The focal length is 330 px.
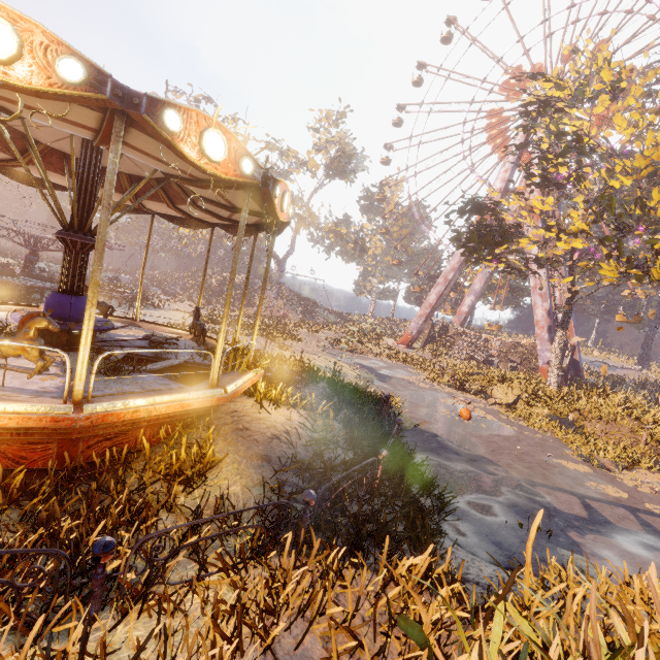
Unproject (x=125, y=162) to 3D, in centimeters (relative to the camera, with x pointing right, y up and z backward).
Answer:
(-454, 372, -732)

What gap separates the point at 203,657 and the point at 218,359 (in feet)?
12.4

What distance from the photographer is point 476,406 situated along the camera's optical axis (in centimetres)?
1695

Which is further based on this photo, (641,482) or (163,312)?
(163,312)

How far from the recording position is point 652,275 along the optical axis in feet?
50.2

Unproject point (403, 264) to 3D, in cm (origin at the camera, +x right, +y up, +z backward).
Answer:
(1740, 1545, -7788)

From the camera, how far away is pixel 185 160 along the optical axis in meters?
4.15

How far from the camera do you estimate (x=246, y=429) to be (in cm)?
559

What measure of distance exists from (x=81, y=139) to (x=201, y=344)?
514 cm

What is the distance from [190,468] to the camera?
472 centimetres

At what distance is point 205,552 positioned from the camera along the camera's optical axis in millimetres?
3475

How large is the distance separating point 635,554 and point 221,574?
8142 mm

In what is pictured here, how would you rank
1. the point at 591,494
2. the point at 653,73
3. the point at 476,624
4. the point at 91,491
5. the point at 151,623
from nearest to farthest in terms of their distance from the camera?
the point at 151,623 → the point at 476,624 → the point at 91,491 → the point at 591,494 → the point at 653,73

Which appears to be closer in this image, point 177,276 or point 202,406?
point 202,406

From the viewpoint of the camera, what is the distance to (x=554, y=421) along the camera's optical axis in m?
16.3

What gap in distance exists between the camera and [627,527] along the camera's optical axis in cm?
761

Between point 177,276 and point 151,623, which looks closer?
point 151,623

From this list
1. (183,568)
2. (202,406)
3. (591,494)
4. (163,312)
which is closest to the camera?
(183,568)

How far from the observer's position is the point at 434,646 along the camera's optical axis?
284cm

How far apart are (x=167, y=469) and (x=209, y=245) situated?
7074 millimetres

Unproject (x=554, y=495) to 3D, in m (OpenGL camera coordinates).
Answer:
(5.76, -4.25, -8.48)

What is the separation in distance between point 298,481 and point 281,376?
5377mm

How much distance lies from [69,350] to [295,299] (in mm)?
49013
